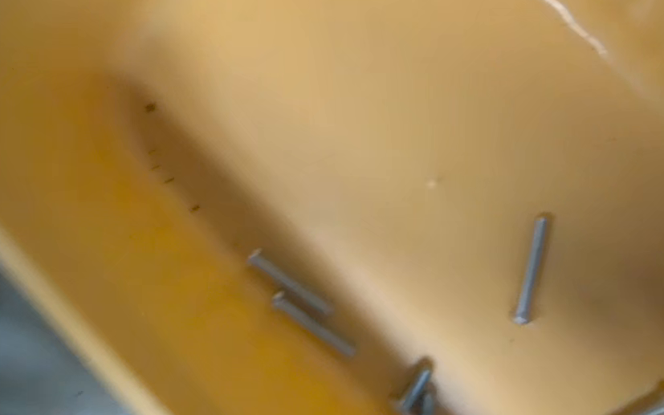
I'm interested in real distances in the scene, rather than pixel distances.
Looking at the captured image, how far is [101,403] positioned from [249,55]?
12.8 cm

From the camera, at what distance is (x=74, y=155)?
0.160m

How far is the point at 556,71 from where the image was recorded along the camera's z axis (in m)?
0.168

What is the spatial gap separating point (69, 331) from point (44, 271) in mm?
14

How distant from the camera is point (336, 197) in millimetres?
183

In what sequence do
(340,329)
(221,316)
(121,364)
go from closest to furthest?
(121,364)
(221,316)
(340,329)

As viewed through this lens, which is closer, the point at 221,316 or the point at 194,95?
the point at 221,316

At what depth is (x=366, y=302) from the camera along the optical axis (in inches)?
7.16

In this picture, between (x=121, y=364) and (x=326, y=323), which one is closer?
(x=121, y=364)

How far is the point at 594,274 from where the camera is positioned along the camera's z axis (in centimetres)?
16.9

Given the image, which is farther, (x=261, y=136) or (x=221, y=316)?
(x=261, y=136)

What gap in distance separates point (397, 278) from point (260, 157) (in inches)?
2.37

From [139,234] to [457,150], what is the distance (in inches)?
3.98

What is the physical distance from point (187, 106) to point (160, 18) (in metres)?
0.029

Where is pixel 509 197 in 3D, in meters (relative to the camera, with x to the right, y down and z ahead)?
(0.058, -0.003, 0.173)

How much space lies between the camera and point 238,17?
0.187 meters

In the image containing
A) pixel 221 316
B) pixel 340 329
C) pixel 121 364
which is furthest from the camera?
pixel 340 329

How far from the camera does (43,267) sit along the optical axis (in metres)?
0.130

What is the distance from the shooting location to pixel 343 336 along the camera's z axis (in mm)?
184

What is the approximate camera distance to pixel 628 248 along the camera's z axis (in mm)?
167

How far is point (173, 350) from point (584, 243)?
126mm

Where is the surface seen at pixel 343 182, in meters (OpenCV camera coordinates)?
(0.005, -0.008, 0.182)

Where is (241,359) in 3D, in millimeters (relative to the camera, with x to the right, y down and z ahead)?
(-25, 40, 155)
